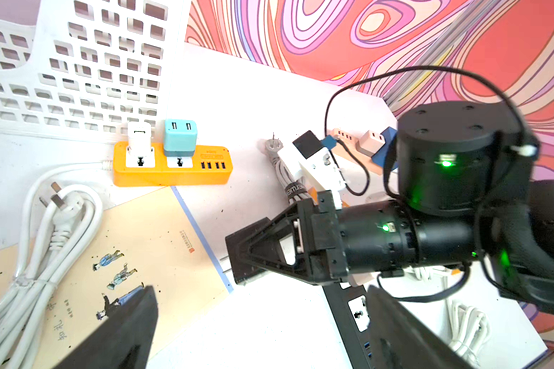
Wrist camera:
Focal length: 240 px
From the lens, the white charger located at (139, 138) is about 0.294 m away.
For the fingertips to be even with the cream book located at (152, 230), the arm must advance 0.172 m.
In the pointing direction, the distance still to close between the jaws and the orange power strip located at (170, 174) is 0.224 m.
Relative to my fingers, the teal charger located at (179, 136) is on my left.
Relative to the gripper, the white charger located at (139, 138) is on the left.
